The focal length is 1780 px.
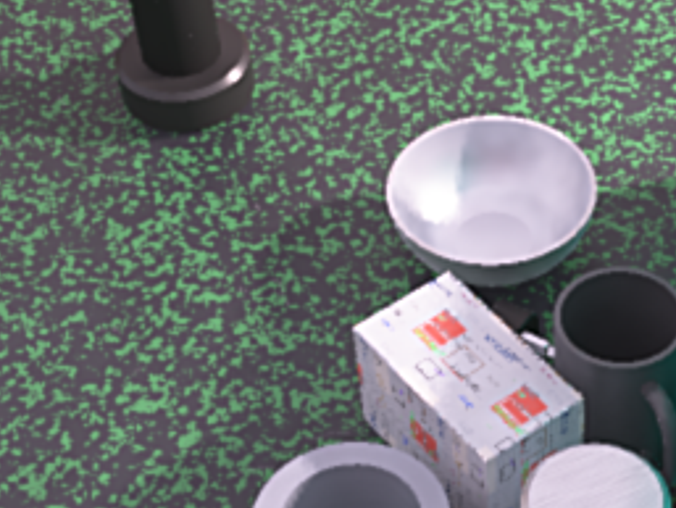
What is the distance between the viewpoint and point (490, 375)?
953 mm

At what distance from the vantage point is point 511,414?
93.3cm

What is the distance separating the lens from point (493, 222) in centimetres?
114.0

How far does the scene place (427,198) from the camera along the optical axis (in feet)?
3.74

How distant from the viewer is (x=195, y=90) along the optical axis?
1.20 m
